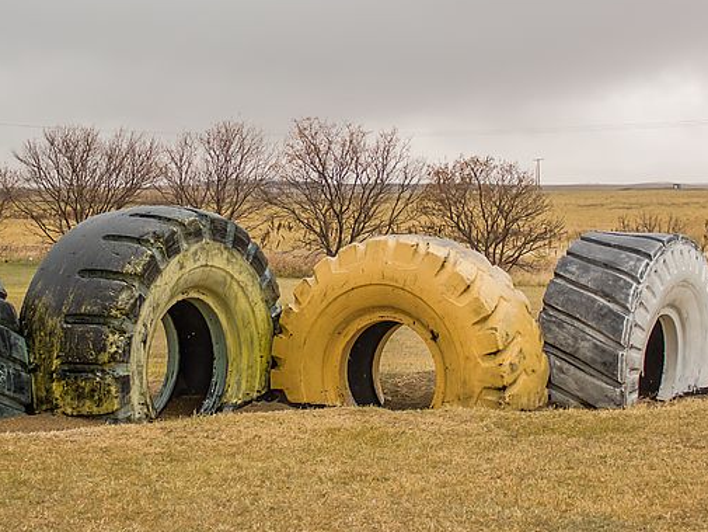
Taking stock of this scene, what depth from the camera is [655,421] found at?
7.60 metres

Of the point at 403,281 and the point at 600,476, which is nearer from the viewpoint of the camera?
the point at 600,476

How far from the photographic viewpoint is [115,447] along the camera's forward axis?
6.51 m

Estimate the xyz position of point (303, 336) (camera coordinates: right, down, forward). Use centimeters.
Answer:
(-40, 55, 868)

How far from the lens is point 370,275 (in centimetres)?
839

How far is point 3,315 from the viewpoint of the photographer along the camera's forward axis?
740cm

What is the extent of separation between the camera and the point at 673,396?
30.3 ft

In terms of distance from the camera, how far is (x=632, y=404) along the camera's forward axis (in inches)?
325

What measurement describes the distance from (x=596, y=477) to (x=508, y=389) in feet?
6.27

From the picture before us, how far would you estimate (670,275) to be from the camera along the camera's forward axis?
8878mm

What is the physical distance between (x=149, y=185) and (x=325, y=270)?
48324mm

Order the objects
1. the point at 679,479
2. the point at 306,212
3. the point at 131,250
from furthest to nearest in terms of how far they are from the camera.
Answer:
the point at 306,212 > the point at 131,250 > the point at 679,479

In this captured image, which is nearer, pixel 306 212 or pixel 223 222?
pixel 223 222

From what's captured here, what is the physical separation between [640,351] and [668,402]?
0.67m

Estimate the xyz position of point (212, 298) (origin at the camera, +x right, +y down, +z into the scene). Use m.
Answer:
(-1.07, 0.24, 8.40)

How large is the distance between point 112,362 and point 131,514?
224cm

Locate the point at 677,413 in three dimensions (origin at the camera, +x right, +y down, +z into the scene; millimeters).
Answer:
(2277, 1037, 7960)

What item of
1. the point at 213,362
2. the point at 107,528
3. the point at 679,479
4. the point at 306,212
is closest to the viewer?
the point at 107,528

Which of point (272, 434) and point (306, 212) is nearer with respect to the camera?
point (272, 434)

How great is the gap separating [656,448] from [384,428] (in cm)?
167

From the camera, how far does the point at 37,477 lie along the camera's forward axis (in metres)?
5.79

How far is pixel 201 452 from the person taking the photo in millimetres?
6491

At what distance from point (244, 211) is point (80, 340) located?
4167 centimetres
